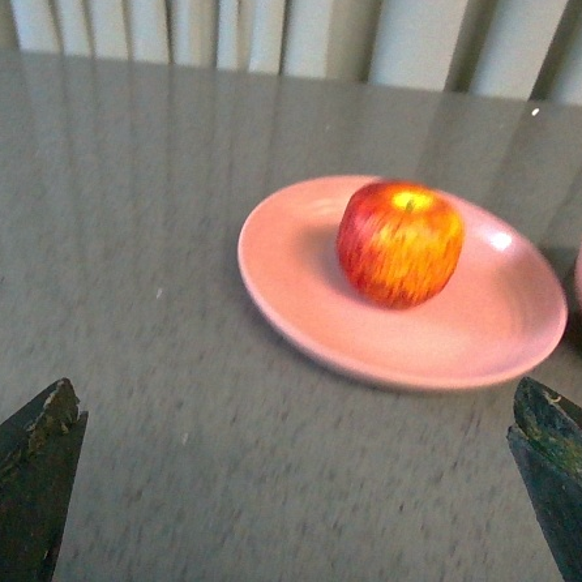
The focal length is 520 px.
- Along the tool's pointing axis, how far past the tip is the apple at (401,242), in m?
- 0.170m
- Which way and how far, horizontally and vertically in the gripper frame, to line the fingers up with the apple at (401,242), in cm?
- Right by 7.7cm, down by 5.3cm
